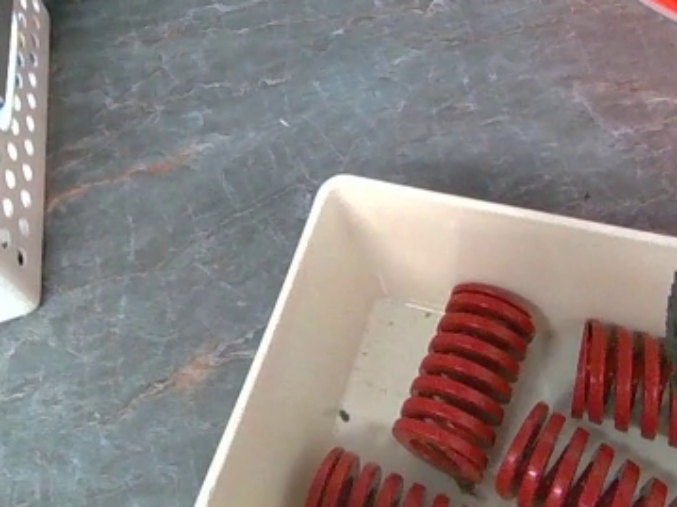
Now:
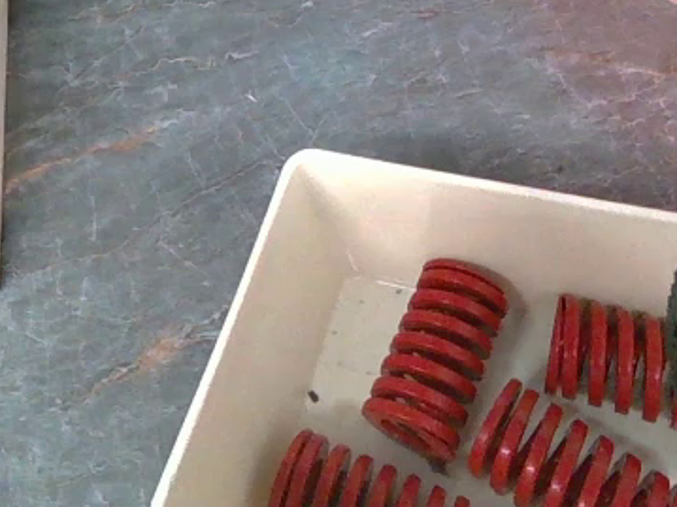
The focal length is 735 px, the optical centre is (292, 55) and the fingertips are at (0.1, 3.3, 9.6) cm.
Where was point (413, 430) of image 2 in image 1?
[442, 450]
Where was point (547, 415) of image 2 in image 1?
[574, 439]
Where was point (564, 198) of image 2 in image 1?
[590, 226]
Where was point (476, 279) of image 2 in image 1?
[504, 304]
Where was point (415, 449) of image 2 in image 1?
[444, 469]
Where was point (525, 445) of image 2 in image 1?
[552, 468]
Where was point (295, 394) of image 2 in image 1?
[326, 414]
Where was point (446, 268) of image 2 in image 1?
[474, 292]
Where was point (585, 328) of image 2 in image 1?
[611, 354]
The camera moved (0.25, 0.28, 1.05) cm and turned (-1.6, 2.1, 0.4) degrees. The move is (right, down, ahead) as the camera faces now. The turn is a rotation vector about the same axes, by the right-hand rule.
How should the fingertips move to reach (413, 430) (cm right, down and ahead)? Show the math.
Same point in image 1: (442, 450)
Lens distortion: small, but there's too little parallax to triangulate reliably
Depth by eye: about 20.7 cm
Right of the camera = (x - centre x) * depth / focal length = (413 - 292) * 20.7 / 735 = 3.4 cm
Down from the camera = (y - centre y) * depth / focal length = (430 - 55) * 20.7 / 735 = 10.6 cm
From the fingertips = (right, down, depth) - fingertips = (3.4, 10.6, 20.7) - (0.1, 3.3, 9.6) = (3.3, 7.3, 11.1) cm
Would the fingertips close on that exact spot? no
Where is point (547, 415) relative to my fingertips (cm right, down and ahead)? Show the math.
Same point in image 1: (574, 439)
Lens distortion: small
Without the rotation = (574, 439) rotated by (1.6, -2.1, -0.4) degrees = (542, 407)
Shift in y = 407 - 415 = -8 px, too small to triangulate
Depth by eye: about 20.1 cm
Right of the camera: about 7.1 cm
Down from the camera: about 10.0 cm
From the fingertips = (right, down, depth) - fingertips = (7.1, 10.0, 20.1) - (0.1, 3.3, 9.6) = (7.0, 6.7, 10.5) cm
Would the fingertips close on that exact spot? no
